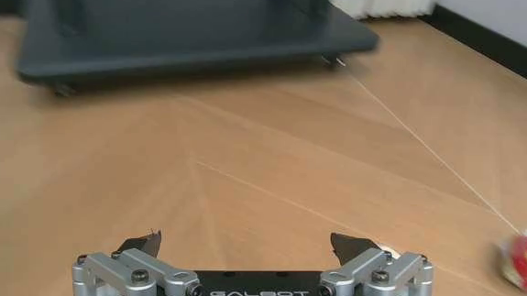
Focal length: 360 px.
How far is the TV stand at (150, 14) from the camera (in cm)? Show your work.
Real size: about 68.5 cm
Edges: (27, 14), (346, 14)
Size in pixels = 346 - 27 = 319 px
Depth = focal length * real size / size in pixels = 360 * 68.5 / 319 = 77.3 cm
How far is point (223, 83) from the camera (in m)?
0.730
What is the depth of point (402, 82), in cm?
79.4
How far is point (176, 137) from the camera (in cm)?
58.8
